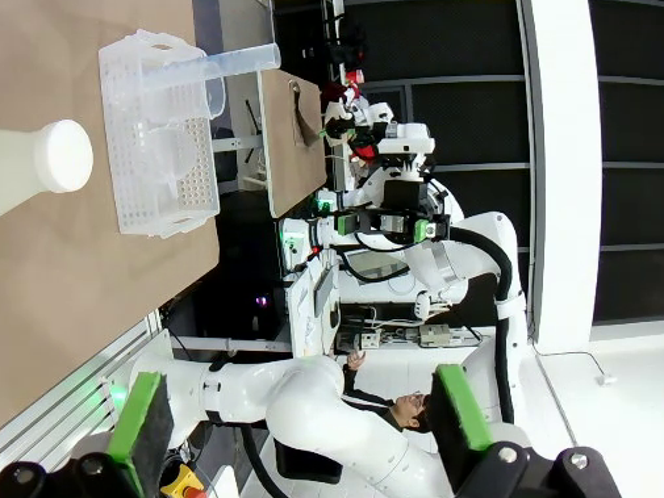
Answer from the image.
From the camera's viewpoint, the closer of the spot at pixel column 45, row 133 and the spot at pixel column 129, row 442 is the spot at pixel column 129, row 442.
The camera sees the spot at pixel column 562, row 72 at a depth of 4201 mm.
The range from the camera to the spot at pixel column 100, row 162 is 588 mm.
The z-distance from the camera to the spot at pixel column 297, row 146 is 2240 mm.
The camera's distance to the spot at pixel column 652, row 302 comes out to 4616 mm.
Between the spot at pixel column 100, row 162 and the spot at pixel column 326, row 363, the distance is 515 mm.
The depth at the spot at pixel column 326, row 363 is 846 mm.
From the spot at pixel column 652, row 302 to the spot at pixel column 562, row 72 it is 2779 mm.
